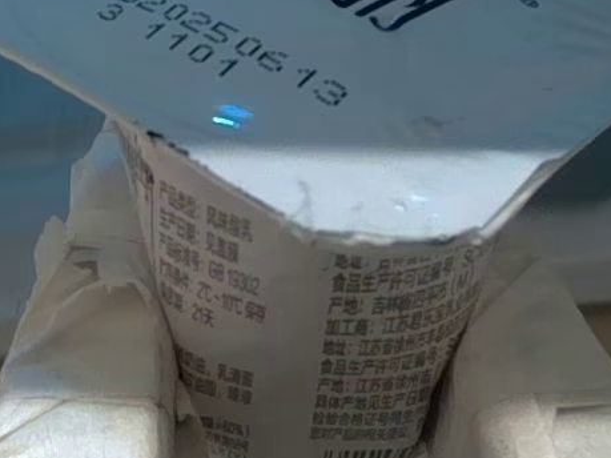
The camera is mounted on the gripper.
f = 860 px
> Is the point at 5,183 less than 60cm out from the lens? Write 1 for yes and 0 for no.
1
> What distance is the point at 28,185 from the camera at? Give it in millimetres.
~322mm.
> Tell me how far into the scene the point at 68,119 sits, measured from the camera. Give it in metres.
~0.336m.
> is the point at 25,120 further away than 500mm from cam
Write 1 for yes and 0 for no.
0
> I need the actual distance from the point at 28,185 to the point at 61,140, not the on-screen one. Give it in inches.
~0.9in.
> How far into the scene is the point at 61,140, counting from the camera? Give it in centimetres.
~33.3cm.
